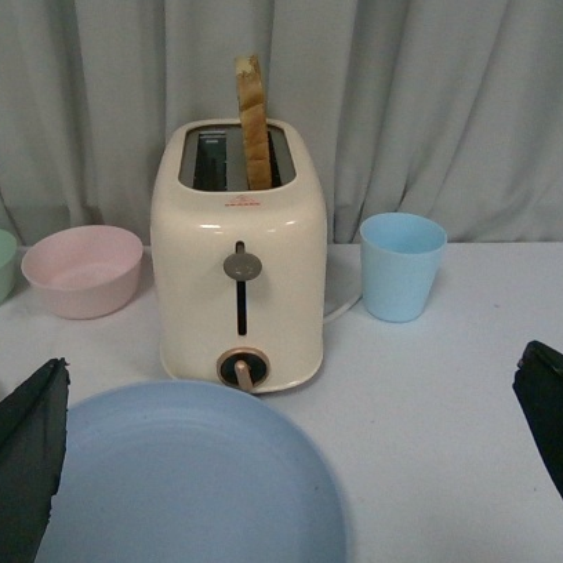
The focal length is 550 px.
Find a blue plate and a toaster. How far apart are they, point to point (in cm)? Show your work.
Blue plate: at (184, 469), depth ≈ 37.1 cm
Toaster: at (239, 253), depth ≈ 35.1 cm
Gap across the image ≈ 15.2 cm
Depth gap = 37.1 − 35.1 = 2.0 cm
Distance = √(gap across the image² + depth gap²) = √(15.2² + 2.0²) = 15.3 cm
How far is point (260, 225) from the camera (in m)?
0.361
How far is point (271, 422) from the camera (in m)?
0.382
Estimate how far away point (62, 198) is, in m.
0.588
